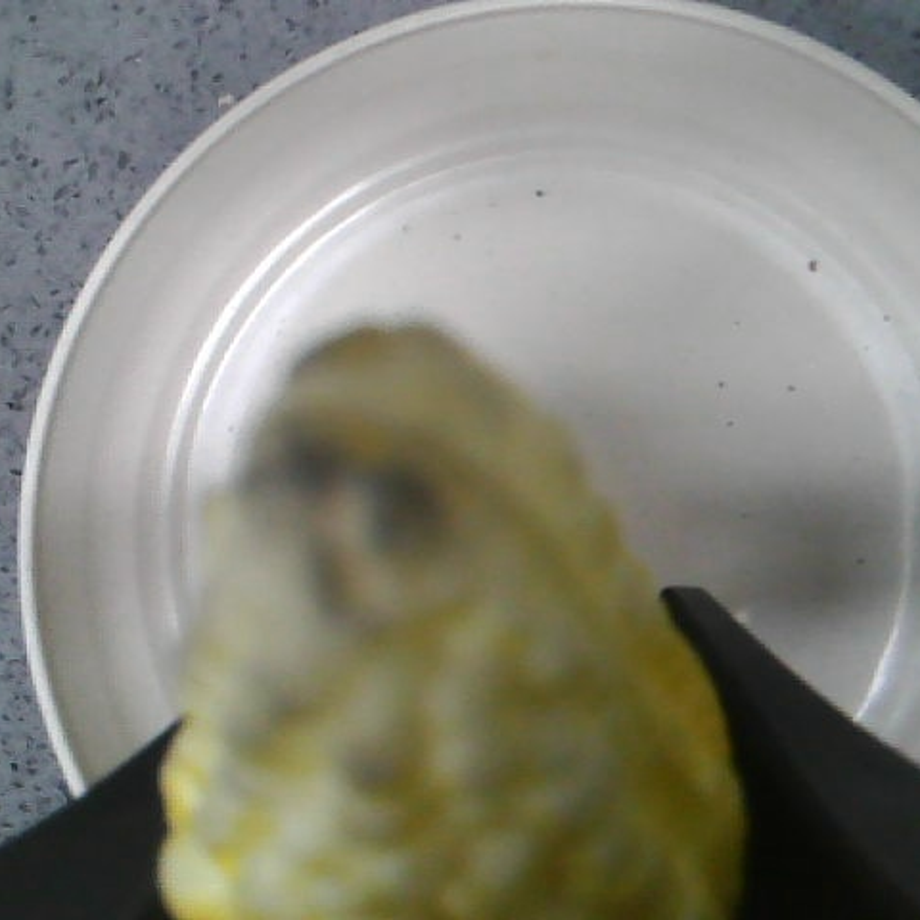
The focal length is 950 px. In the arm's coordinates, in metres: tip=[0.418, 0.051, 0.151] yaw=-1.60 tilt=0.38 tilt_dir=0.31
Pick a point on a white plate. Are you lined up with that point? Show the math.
White plate: pixel (897, 384)
Where the gripper would land: (494, 658)
Offset right in the image ~ 0.069 m
Offset up in the image ~ 0.036 m
Image right, in the arm's axes = (cos(yaw), sin(yaw)) = (cos(-1.60), sin(-1.60)) = (-0.029, -1.000)
Image up, in the arm's axes = (-sin(yaw), cos(yaw)) = (1.000, -0.029)
Move = offset right * image right + offset up * image up = 0.069 * (-0.029, -1.000) + 0.036 * (1.000, -0.029) = (0.034, -0.070) m
Target = tip + move = (0.418, 0.051) + (0.034, -0.070) = (0.452, -0.019) m
Length of the move = sqrt(0.034**2 + (-0.070)**2) = 0.078 m
Lined up (within 0.02 m)? 0.078 >= 0.02, so no
